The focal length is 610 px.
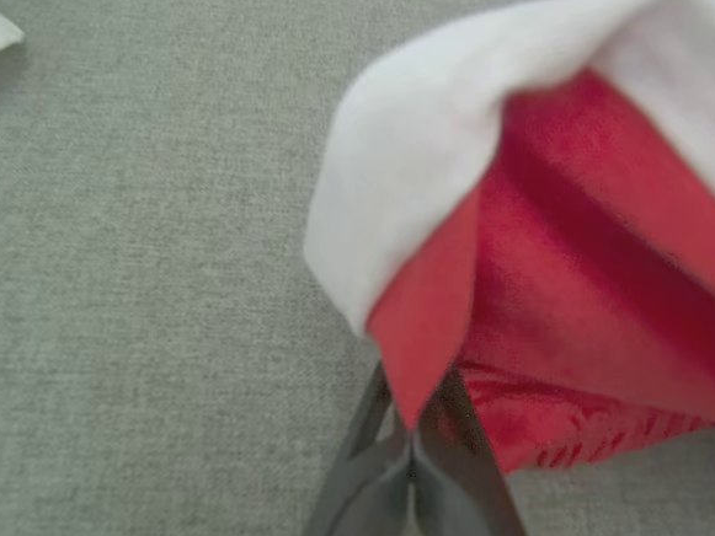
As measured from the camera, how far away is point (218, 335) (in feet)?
0.398

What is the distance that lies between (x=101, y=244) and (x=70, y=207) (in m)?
0.014

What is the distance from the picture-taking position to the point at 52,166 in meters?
0.147

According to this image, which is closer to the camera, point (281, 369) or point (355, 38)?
point (281, 369)

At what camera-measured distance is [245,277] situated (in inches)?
5.14

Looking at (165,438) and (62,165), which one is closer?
(165,438)

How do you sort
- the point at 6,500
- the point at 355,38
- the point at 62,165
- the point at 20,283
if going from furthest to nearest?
the point at 355,38
the point at 62,165
the point at 20,283
the point at 6,500

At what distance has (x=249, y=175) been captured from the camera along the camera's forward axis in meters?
0.150

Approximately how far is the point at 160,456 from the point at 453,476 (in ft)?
0.191

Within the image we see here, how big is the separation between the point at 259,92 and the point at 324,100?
0.018 meters

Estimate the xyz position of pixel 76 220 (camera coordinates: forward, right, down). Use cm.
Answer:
(13.7, -6.1, -1.0)

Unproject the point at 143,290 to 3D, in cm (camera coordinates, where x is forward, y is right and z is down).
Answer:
(12.7, -4.4, 0.5)

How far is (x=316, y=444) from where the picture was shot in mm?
109

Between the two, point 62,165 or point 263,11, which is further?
point 263,11

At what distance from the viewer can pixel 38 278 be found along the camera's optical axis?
0.127 metres

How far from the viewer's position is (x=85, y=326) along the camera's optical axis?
4.75 inches

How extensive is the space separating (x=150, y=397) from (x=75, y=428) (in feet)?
0.044

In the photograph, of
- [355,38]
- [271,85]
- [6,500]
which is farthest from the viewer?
[355,38]

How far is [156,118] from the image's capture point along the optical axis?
16.1 centimetres

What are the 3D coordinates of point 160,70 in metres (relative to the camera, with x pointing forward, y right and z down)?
(0.176, -0.055, -0.055)

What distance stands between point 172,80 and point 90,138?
0.101 feet

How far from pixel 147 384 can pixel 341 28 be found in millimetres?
136

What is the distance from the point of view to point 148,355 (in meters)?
0.118
